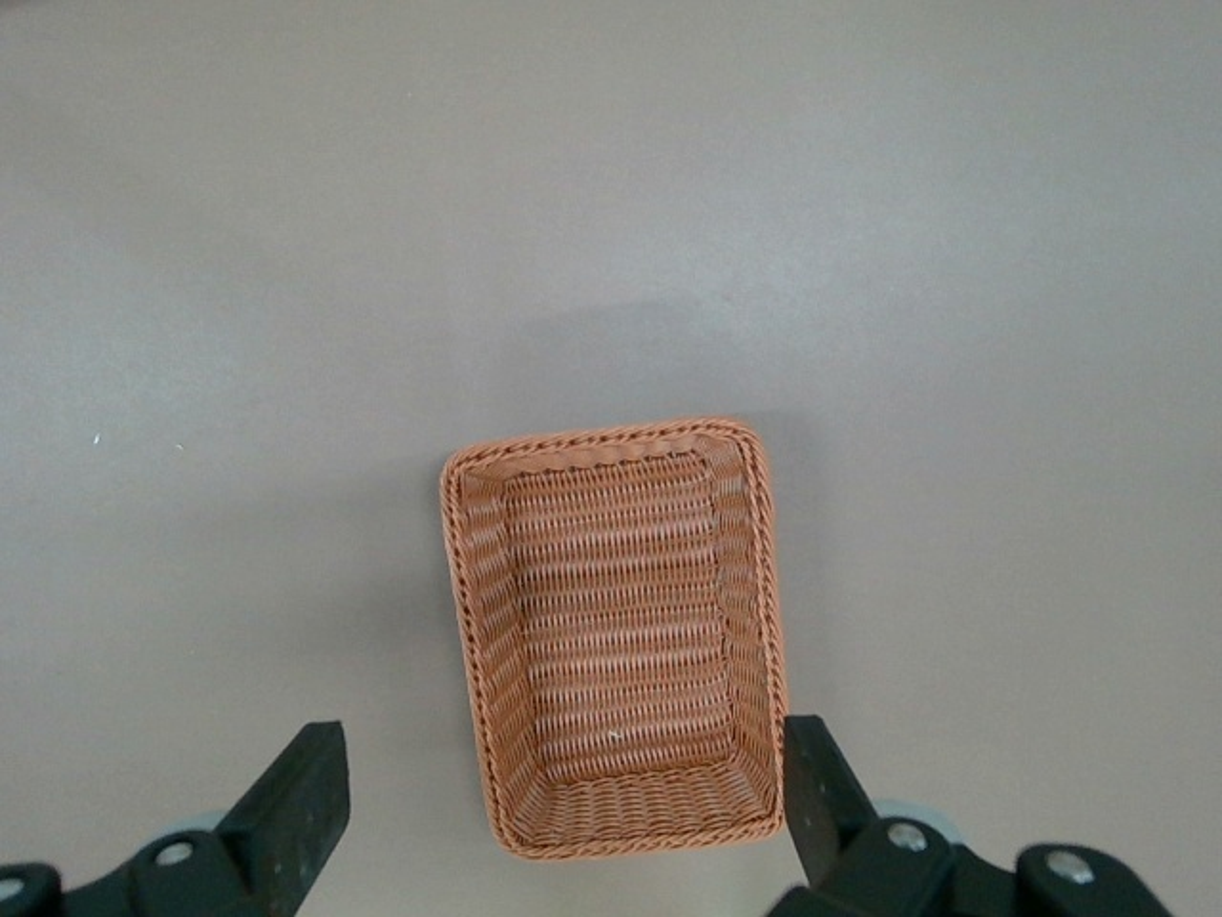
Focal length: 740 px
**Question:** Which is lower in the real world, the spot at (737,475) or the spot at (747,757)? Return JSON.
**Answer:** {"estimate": "spot at (747,757)"}

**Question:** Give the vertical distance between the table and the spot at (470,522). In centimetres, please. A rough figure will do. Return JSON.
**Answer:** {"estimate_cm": 4}

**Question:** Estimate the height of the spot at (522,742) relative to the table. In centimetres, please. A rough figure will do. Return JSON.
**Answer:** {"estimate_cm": 2}

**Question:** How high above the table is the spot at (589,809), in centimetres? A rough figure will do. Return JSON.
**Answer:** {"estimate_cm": 3}

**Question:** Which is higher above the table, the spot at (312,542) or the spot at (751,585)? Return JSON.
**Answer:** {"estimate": "spot at (751,585)"}

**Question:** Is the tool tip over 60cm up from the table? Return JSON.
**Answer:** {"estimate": false}

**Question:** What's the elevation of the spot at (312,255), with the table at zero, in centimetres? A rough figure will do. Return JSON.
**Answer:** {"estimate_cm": 0}

